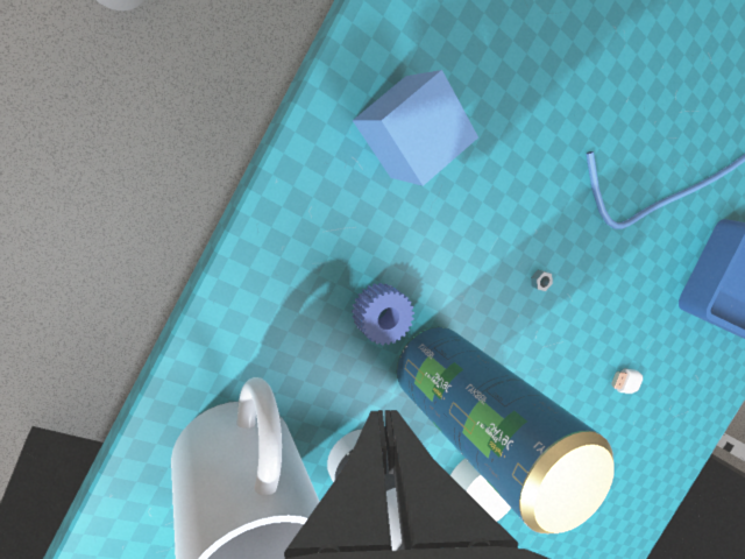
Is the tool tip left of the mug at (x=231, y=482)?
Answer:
no
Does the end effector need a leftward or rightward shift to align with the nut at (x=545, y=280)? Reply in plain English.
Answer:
To line up with the nut at (x=545, y=280), the gripper must shift right.
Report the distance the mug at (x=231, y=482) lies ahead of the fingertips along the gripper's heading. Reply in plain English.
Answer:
Counting only the direction the gripper points, the mug at (x=231, y=482) is ahead of the jaw tips by 27 millimeters.
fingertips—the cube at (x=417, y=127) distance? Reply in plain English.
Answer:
The separation between the fingertips and the cube at (x=417, y=127) measures 141 millimeters.
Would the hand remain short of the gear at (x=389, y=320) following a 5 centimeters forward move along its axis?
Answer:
yes
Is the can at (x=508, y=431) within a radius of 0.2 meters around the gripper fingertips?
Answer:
yes
